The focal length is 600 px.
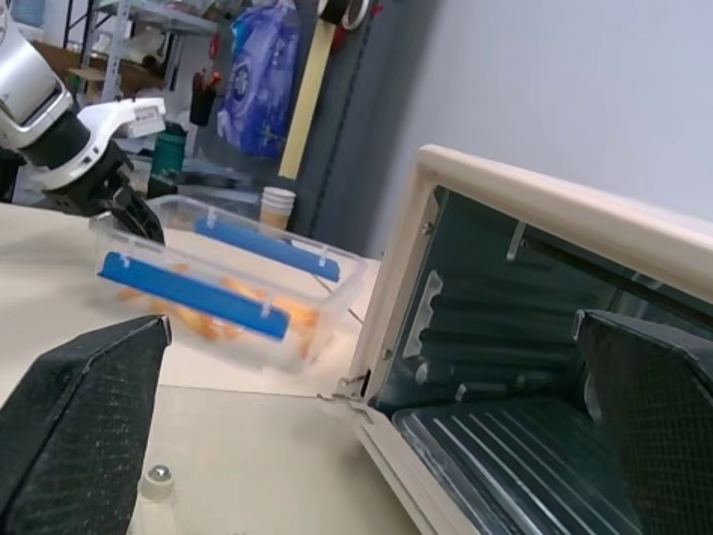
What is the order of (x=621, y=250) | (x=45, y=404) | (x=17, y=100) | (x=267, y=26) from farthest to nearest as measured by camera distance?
(x=267, y=26)
(x=17, y=100)
(x=621, y=250)
(x=45, y=404)

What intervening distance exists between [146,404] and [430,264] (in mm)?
264

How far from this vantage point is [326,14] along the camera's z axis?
1115 millimetres

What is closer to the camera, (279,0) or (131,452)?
(131,452)

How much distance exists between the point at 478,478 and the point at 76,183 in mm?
357

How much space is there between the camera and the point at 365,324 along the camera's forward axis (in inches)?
14.15

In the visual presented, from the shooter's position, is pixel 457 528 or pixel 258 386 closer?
pixel 457 528

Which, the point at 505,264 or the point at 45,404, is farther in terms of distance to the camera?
the point at 505,264

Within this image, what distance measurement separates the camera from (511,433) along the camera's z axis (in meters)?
0.368

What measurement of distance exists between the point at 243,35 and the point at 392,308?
1087 mm

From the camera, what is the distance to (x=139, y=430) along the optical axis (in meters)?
0.088

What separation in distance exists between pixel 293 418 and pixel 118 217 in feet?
0.708

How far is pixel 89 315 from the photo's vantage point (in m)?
0.471

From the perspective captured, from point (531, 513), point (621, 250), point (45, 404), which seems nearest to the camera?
point (45, 404)

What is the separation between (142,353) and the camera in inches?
3.55

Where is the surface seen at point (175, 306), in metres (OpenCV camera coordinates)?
(-0.148, 0.032, 0.484)

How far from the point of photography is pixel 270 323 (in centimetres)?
45.4

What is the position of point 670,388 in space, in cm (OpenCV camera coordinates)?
(4.0, 1.5, 7.5)

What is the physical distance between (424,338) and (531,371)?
0.342ft

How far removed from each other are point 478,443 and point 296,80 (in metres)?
1.048

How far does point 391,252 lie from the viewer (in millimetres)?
347

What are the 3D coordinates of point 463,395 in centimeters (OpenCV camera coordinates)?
(7.1, 8.5, 39.2)

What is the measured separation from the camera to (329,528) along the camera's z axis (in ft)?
0.978
